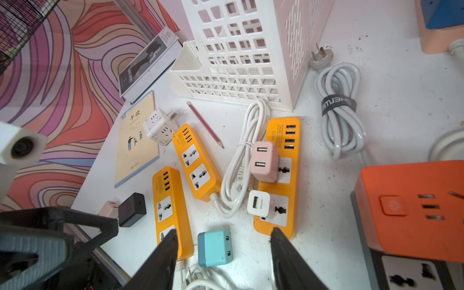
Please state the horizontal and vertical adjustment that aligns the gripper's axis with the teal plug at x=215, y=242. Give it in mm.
left by 15 mm and down by 135 mm
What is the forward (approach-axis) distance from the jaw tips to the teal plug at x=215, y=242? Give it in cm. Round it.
approximately 9 cm
